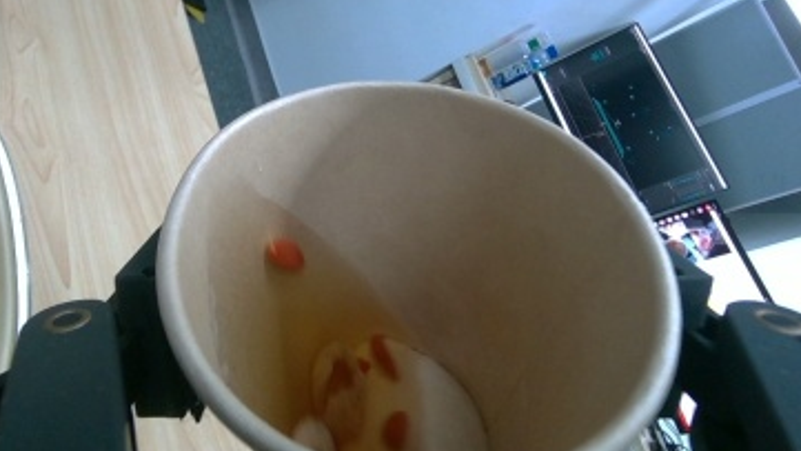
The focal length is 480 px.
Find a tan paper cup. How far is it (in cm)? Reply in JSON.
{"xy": [471, 227], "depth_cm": 10.9}
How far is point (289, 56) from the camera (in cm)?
171.7
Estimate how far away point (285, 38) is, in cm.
172.8
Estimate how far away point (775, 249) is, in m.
1.938
